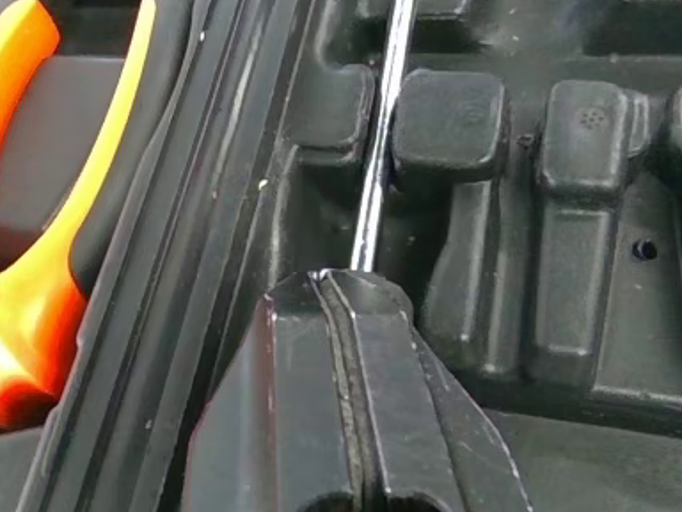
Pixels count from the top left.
### So how far away from us is the surface at (444, 166) in this picture?
In this image, the depth of the surface at (444, 166) is roughly 0.117 metres.

### For my depth test, please say which of the surface at (576, 315) and the surface at (521, 22) is the farther object.
Checking the surface at (576, 315) against the surface at (521, 22), the farther from the camera turns out to be the surface at (521, 22).

### Give the depth of the thin metal screwdriver shaft located at (384, 96) relative to the camera.
The thin metal screwdriver shaft located at (384, 96) is at a depth of 0.128 metres.

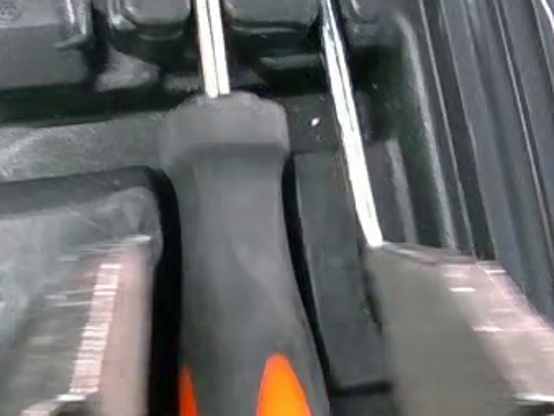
### So how far away from us is the black-and-orange screwdriver handle located at (233, 277) in this picture?
In this image, the depth of the black-and-orange screwdriver handle located at (233, 277) is roughly 0.088 metres.

### For my depth test, please say which of the surface at (10, 7) and the surface at (210, 233) is the farther object.
Checking the surface at (10, 7) against the surface at (210, 233), the farther from the camera turns out to be the surface at (10, 7).

### Give the depth of the surface at (100, 277) relative to the camera.
The surface at (100, 277) is at a depth of 0.075 metres.

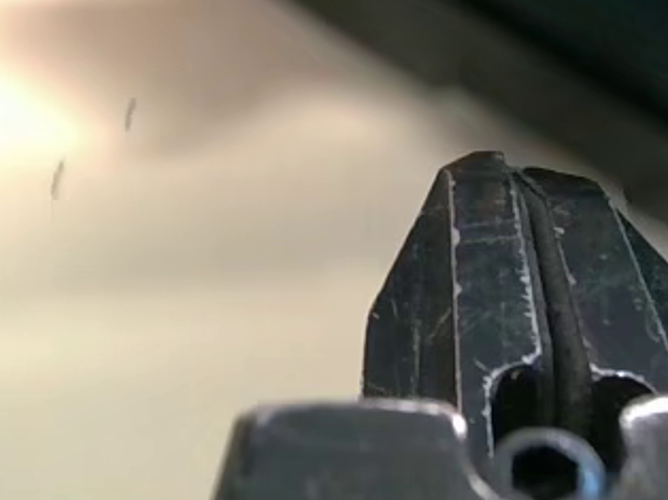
### So how far away from us is the surface at (473, 305) in this picture?
In this image, the depth of the surface at (473, 305) is roughly 0.066 metres.

### For my depth test, please say which of the surface at (284, 105) and the surface at (292, 428) is the farther object.
Checking the surface at (284, 105) against the surface at (292, 428), the farther from the camera turns out to be the surface at (284, 105).

### Give the depth of the surface at (84, 143) relative to the camera.
The surface at (84, 143) is at a depth of 0.118 metres.

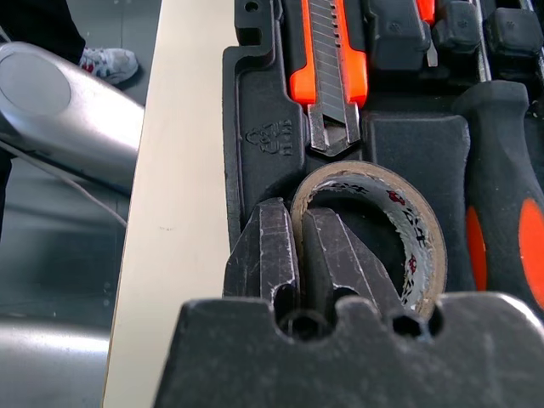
### So how far away from us is the small tape roll located at (400, 221) in this picture?
In this image, the depth of the small tape roll located at (400, 221) is roughly 0.103 metres.

### For my depth test, please say which of the surface at (491, 261) and the surface at (82, 76) is the farther object.
Checking the surface at (491, 261) against the surface at (82, 76), the farther from the camera turns out to be the surface at (82, 76).

### Give the depth of the surface at (192, 203) relative to the camera.
The surface at (192, 203) is at a depth of 0.137 metres.

